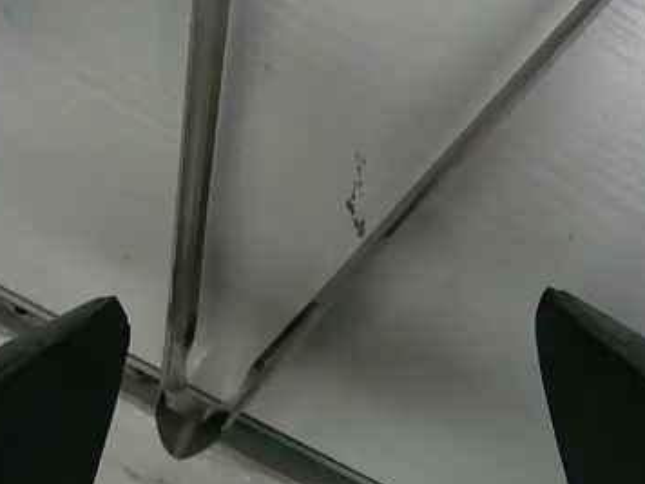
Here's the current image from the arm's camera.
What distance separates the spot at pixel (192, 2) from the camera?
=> 18.2 cm
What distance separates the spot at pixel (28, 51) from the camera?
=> 19.2 cm
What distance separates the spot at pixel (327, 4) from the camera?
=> 17.8 cm
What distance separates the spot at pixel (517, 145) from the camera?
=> 18.1 cm
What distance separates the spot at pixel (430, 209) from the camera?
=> 19.0 cm
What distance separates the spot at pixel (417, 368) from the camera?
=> 20.4 cm
